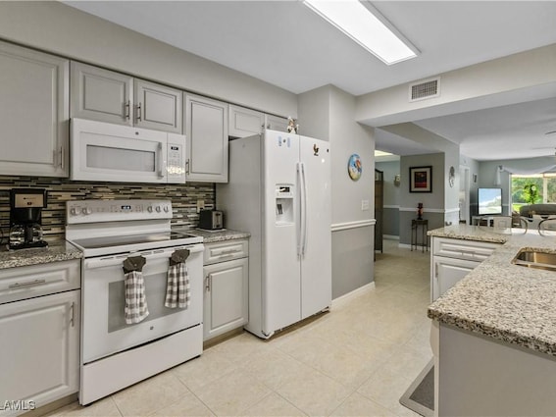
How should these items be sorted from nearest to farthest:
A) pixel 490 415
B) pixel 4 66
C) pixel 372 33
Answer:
pixel 490 415 → pixel 4 66 → pixel 372 33

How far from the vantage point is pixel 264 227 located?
8.23 feet

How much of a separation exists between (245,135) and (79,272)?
1.87 metres

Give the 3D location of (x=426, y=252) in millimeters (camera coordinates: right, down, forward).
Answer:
(3199, 954, 6270)

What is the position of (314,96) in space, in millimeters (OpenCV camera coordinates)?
(414, -1269, 3316)

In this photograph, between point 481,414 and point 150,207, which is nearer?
point 481,414

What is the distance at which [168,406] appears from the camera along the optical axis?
1754 mm

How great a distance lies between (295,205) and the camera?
2.71 metres

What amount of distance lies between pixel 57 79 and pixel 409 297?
3.94 m

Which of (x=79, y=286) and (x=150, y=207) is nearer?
(x=79, y=286)

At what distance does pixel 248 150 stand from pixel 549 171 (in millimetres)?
10084

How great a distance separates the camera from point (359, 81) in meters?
3.08

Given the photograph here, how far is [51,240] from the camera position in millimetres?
2098

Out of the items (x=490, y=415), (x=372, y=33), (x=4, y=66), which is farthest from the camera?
(x=372, y=33)

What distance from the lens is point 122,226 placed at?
7.74 ft

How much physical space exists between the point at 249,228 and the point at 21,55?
75.6 inches

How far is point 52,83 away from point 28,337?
5.06 feet

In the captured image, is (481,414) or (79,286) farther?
(79,286)

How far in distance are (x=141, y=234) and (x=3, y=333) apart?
1016 millimetres

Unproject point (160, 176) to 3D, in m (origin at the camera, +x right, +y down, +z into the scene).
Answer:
(-0.94, -0.26, 2.35)

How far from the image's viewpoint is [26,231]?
188cm

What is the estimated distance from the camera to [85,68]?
2.04 m

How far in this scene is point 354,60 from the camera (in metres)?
2.62
